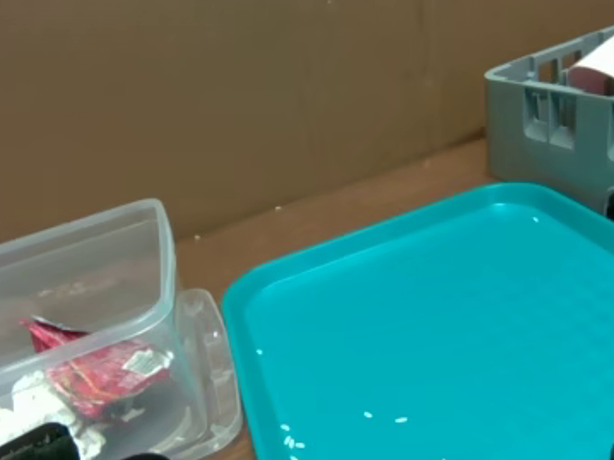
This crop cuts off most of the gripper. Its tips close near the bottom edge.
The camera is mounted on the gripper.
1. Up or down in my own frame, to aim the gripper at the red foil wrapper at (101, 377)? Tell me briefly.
It's down.
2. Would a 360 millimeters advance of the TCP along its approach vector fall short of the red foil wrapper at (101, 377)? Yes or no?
no
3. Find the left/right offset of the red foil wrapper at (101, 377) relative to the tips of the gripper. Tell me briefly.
133 millimeters left, roughly.
